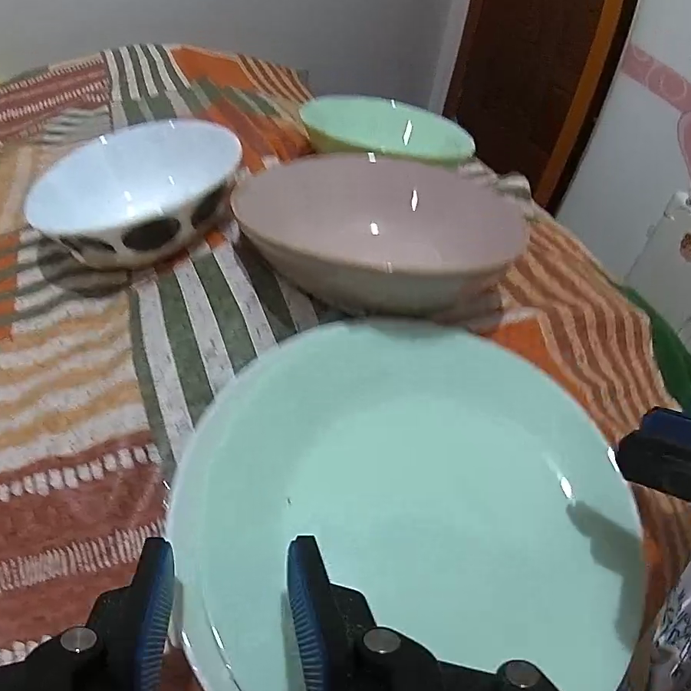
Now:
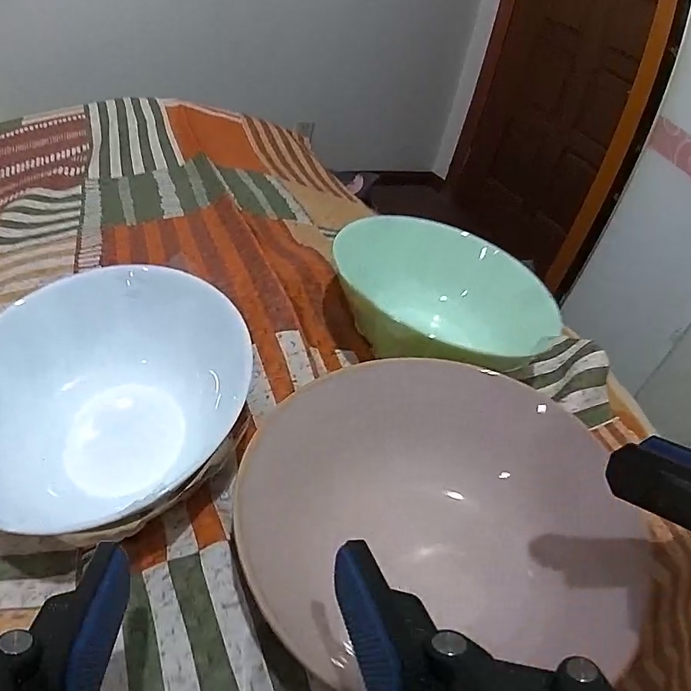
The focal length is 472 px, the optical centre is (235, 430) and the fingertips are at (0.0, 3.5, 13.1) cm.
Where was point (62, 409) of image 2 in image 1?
[113, 213]
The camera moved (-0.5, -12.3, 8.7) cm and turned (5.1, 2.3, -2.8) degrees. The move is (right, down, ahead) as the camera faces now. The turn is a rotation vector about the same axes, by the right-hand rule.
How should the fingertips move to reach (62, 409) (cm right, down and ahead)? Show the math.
In image 1: (113, 213)
Lens distortion: too large to triangulate
Depth by eye ≈ 22.6 cm
Right of the camera ≈ -8.7 cm
Down from the camera ≈ -1.1 cm
From the fingertips = (right, down, depth) − fingertips = (-8.7, -1.1, 22.6) − (0.0, 3.5, 13.1) = (-8.7, -4.6, 9.5) cm
Between the fingers? no
